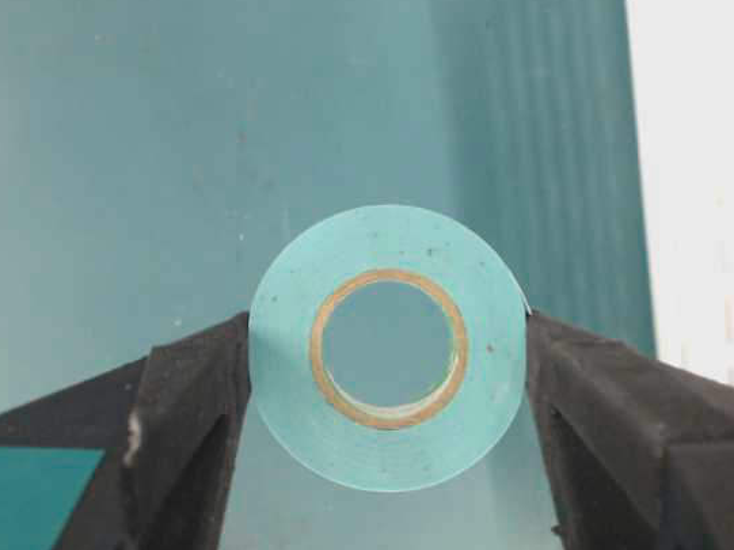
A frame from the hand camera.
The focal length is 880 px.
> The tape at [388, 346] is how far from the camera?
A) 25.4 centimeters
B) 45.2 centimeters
A
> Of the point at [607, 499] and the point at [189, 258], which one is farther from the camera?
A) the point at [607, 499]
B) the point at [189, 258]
B
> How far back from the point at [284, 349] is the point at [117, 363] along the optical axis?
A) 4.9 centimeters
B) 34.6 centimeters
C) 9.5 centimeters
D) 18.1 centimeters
C
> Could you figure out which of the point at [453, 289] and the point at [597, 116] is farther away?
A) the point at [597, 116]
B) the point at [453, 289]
A
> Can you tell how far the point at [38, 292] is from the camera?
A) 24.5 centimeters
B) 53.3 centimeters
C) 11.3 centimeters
A
